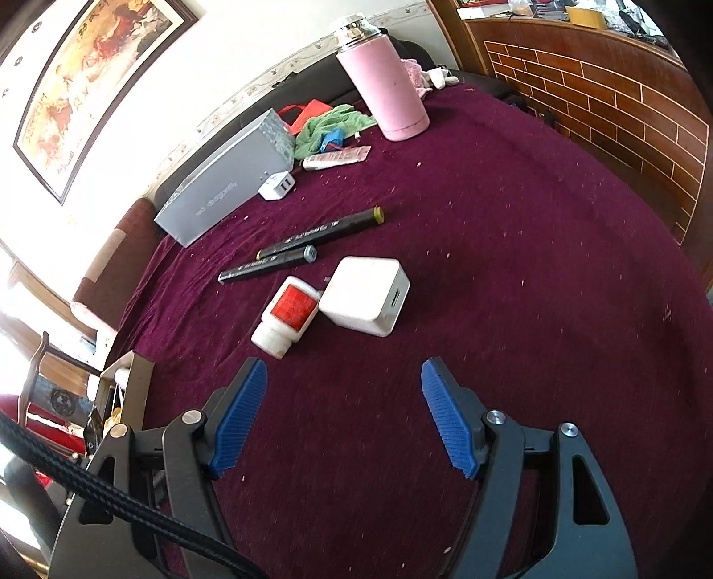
Is the red label @ (288, 315) nearer than 100 mm to the camera or not? Write 1 for yes and 0 for no. Write "n/a" for anything that's not in the picture.
Answer:
0
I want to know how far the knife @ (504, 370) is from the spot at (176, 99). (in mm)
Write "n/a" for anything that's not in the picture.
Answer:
n/a
Point to the maroon cloth tabletop. Write "n/a" for anything that's not in the picture.
Answer:
(513, 276)
Is a white square charger block visible? Write 1 for yes and 0 for no.
Answer:
1
